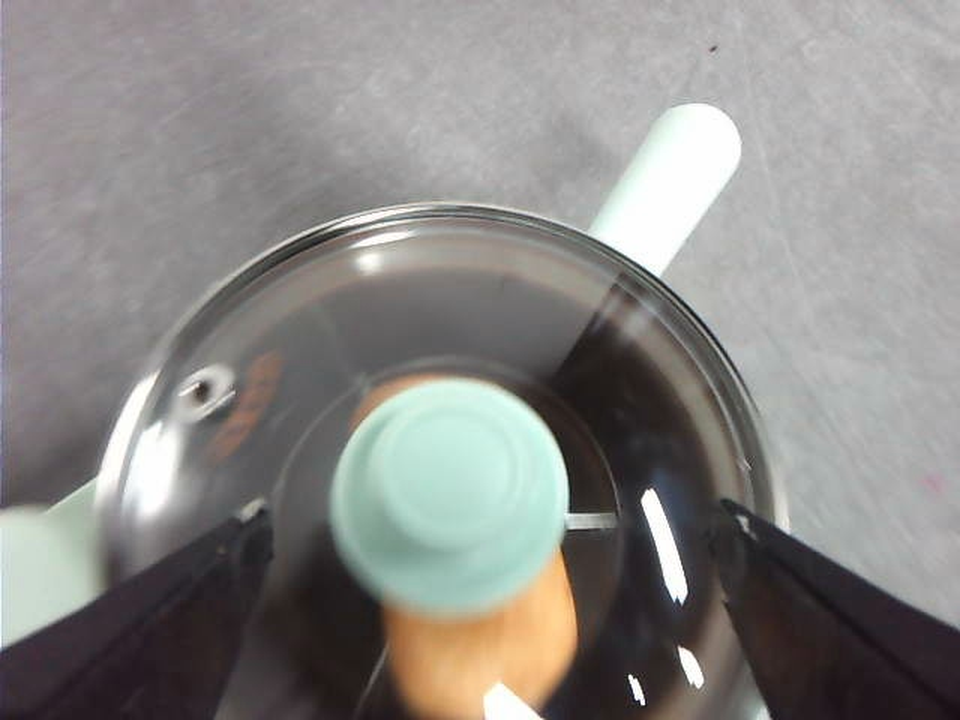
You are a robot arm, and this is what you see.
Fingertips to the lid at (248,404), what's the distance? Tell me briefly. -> The lid at (248,404) sits 9.0 cm from the gripper's fingertips.
